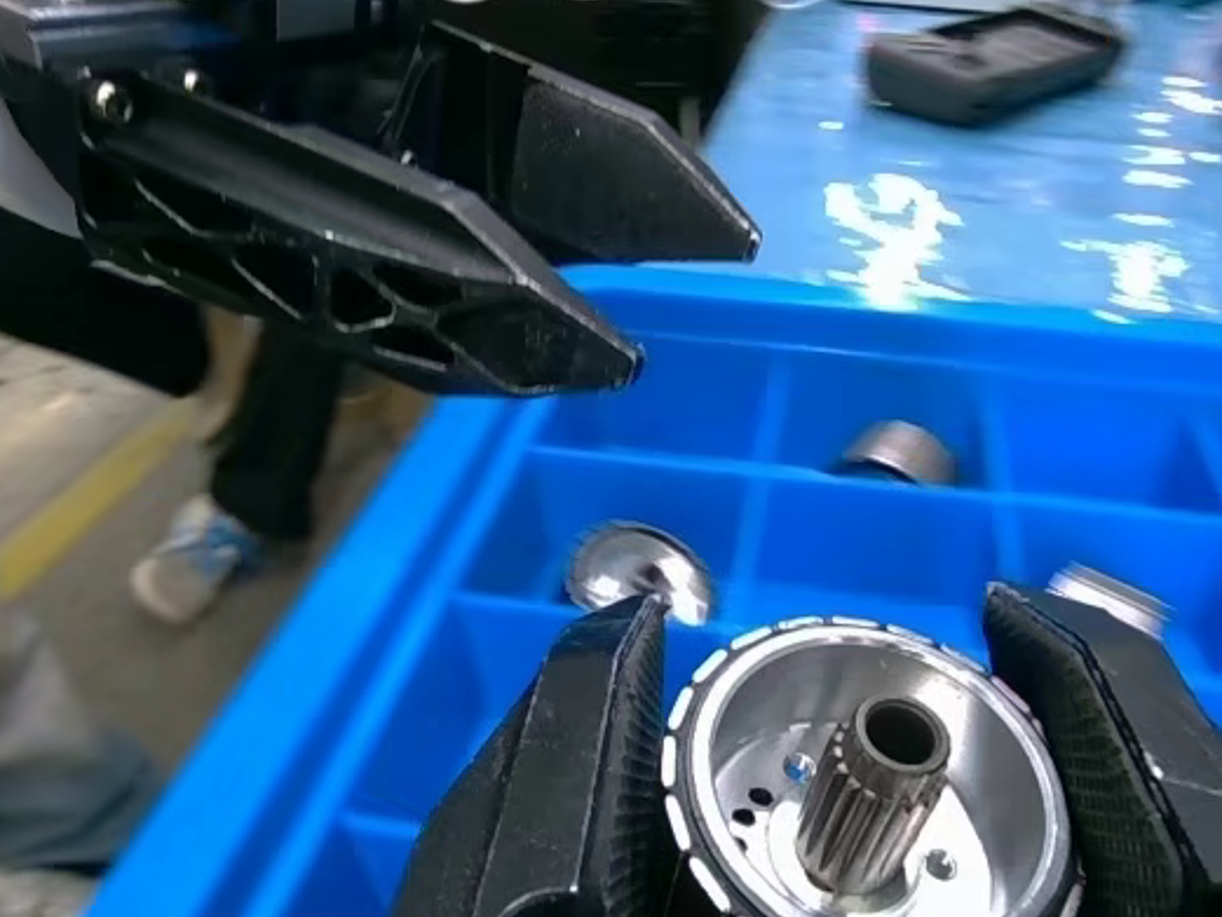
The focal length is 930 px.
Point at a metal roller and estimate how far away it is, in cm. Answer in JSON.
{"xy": [871, 840], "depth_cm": 7.2}
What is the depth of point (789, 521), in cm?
22.1
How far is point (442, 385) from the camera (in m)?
0.117
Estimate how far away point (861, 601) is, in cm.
23.1
